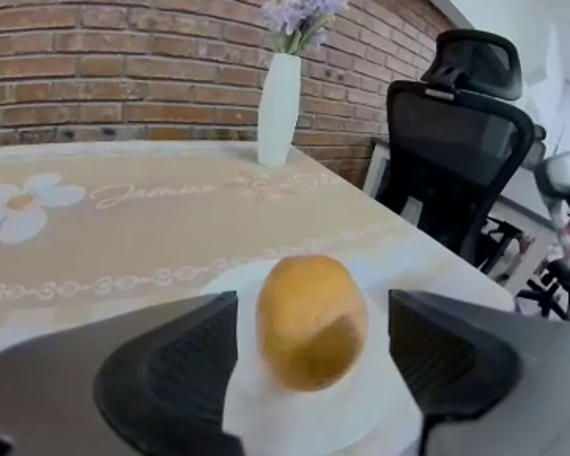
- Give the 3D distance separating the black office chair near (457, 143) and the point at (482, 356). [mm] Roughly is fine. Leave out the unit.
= 706
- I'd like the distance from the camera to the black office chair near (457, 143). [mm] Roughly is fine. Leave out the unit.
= 535
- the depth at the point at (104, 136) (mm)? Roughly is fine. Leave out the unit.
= 540
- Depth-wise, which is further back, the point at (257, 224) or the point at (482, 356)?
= point at (257, 224)
